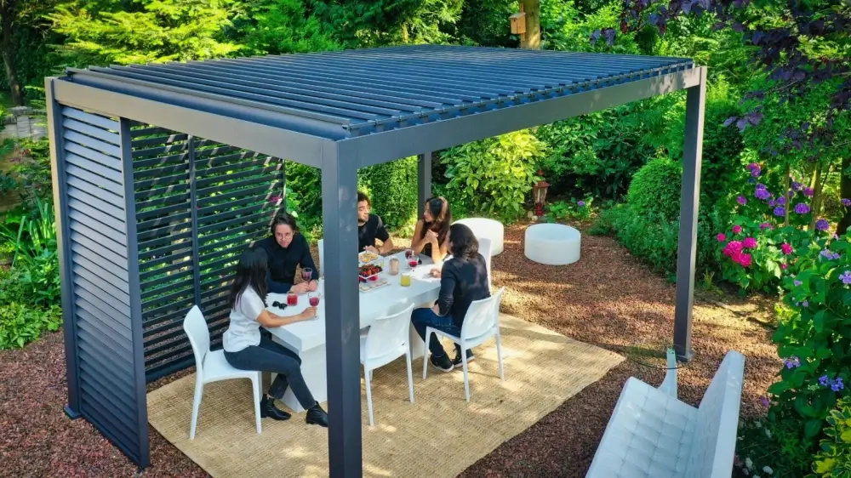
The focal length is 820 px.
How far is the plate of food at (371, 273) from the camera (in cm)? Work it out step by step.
Edge pixels: (358, 271), (382, 271)
True span: about 19.8 cm
Span in pixels = 382 - 358 = 24 px
Depth = focal length * true span / span in pixels = 820 * 19.8 / 24 = 676.5 cm
